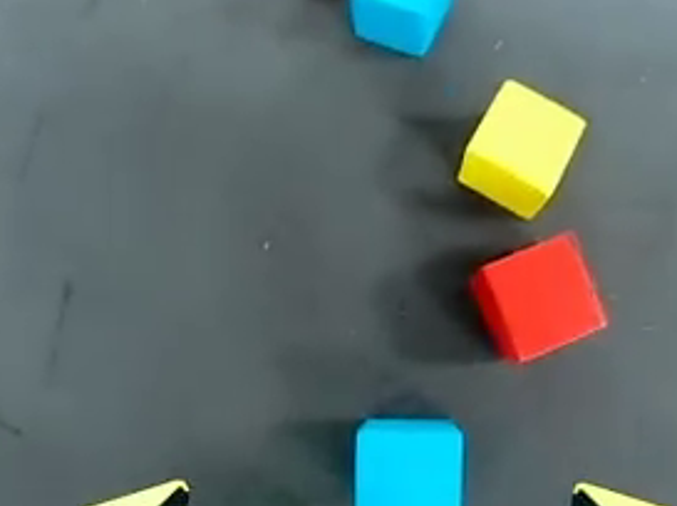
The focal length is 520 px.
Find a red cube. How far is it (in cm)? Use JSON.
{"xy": [539, 301], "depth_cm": 14.7}
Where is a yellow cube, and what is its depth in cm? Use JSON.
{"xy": [522, 142], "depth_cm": 15.2}
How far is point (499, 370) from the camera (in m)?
0.174
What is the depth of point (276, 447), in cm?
17.4
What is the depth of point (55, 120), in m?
0.194
